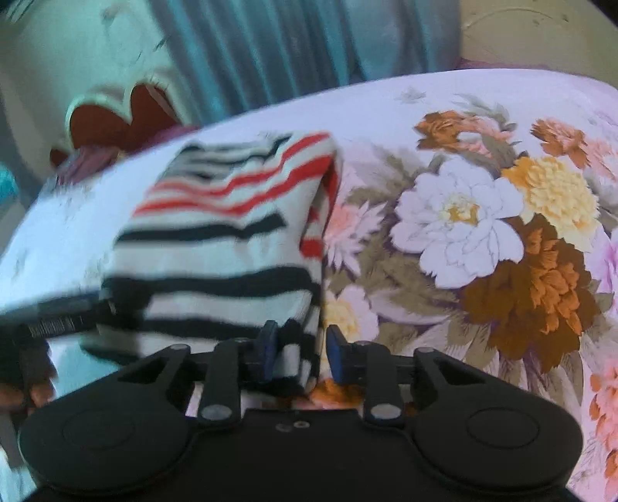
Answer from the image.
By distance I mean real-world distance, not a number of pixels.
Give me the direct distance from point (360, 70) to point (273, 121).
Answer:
40.7 inches.
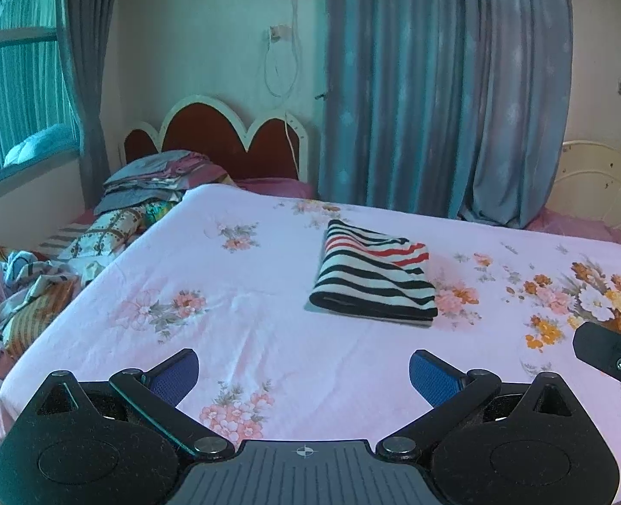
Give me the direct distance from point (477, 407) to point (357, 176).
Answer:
74.1 inches.
